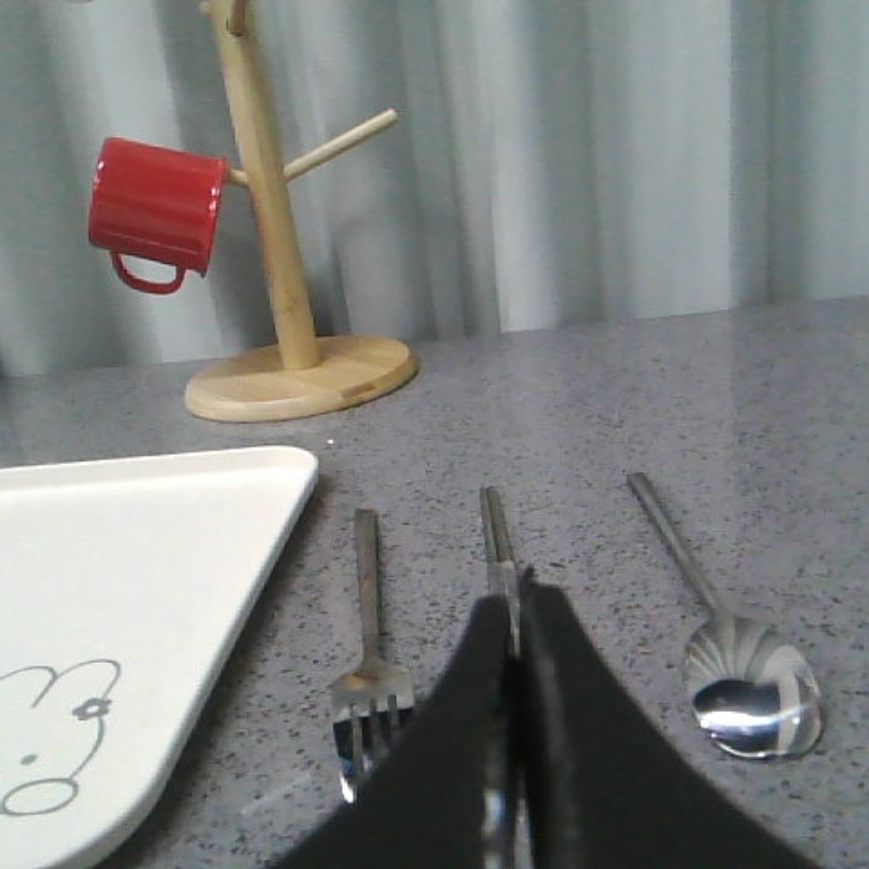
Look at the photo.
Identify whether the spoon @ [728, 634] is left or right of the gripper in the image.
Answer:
Right
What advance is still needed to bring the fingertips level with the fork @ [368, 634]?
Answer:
Approximately 165 millimeters
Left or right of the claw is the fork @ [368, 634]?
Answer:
Left
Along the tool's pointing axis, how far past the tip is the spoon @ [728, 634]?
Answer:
Approximately 148 millimeters
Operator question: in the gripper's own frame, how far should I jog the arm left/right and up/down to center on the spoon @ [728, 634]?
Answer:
68 millimeters right and 97 millimeters down
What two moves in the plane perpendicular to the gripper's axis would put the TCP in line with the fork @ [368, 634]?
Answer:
52 millimeters left and 109 millimeters down
